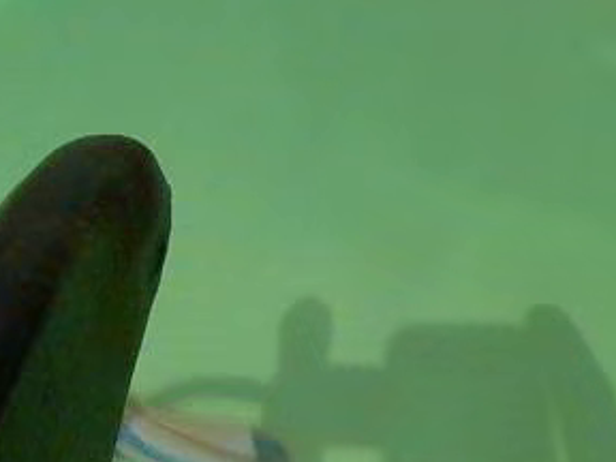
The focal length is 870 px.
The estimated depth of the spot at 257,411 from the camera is 24.9 centimetres.
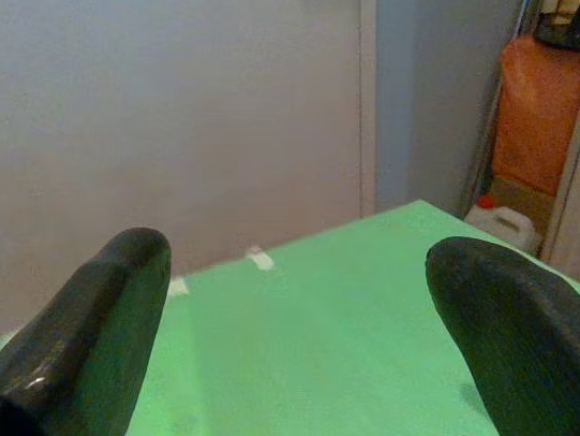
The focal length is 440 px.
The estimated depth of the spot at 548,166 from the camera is 92.5 centimetres.
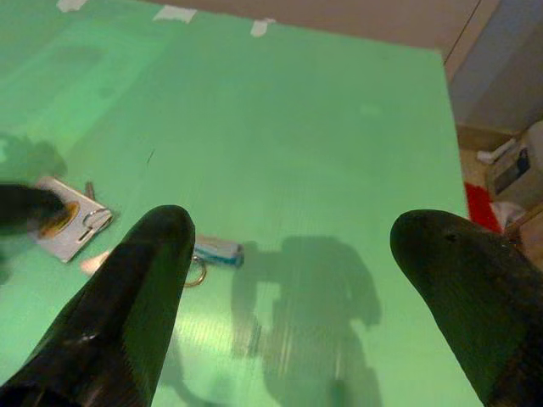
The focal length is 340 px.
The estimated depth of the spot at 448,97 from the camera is 37.6 centimetres.
